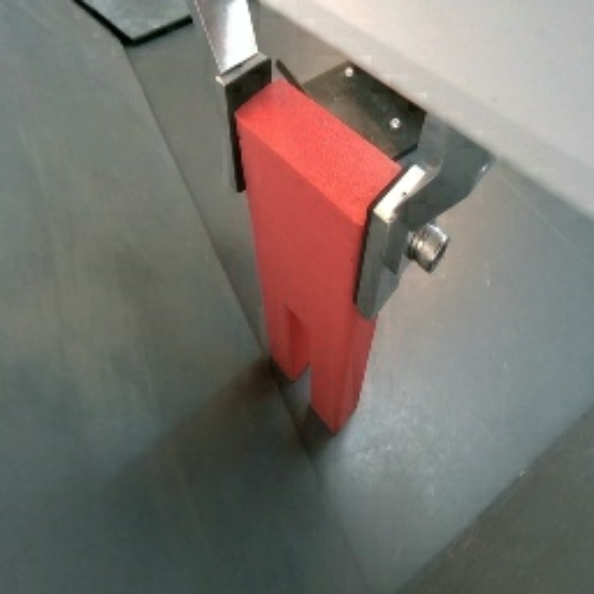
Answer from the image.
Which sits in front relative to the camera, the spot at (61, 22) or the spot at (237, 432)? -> spot at (237, 432)
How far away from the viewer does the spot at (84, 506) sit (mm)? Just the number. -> 130
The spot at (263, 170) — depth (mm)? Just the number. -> 134
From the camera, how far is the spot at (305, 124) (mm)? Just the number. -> 127
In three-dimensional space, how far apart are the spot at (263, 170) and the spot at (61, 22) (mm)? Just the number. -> 362
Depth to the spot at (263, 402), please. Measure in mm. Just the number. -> 222
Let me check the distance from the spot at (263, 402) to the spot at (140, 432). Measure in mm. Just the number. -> 80
